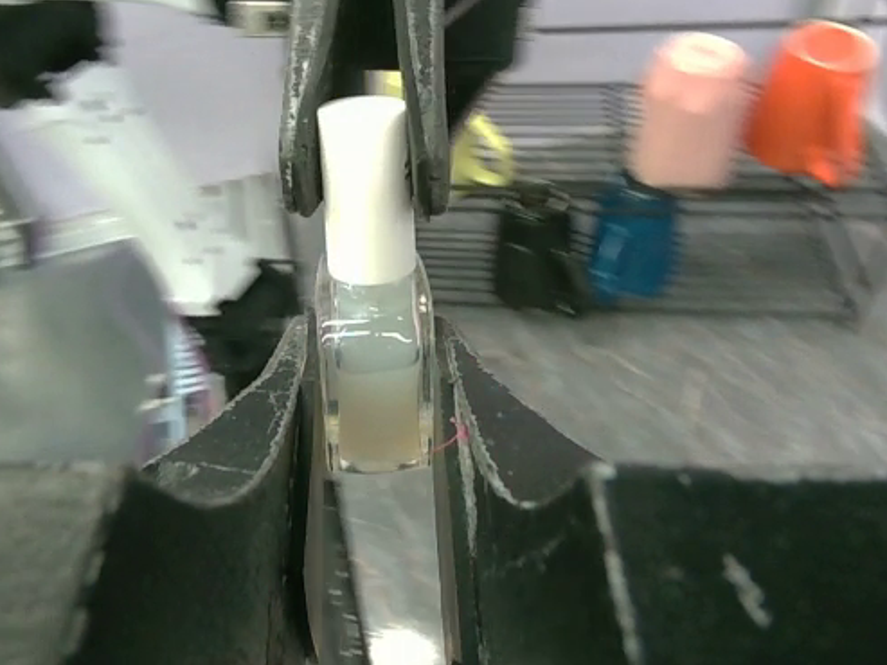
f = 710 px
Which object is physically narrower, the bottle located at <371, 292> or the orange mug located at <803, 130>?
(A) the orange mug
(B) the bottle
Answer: B
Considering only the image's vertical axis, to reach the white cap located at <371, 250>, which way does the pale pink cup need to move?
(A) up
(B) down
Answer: B
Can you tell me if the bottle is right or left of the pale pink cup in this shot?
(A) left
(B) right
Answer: A
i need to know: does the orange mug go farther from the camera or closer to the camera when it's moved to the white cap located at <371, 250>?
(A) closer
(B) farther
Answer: A
